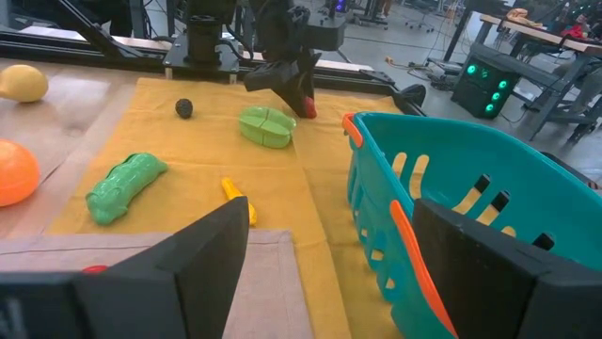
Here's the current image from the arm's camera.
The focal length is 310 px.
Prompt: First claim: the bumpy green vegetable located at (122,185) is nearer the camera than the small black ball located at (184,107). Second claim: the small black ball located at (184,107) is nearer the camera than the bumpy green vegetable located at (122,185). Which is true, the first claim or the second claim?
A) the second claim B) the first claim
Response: B) the first claim

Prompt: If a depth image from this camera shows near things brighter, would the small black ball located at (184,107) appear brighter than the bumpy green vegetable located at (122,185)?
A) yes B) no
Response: B) no

